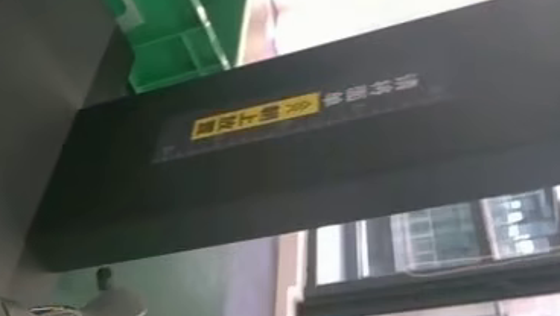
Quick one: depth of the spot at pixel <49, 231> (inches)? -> 17.9 inches
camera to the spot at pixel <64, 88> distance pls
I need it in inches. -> 21.5 inches
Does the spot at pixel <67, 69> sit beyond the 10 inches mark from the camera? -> yep
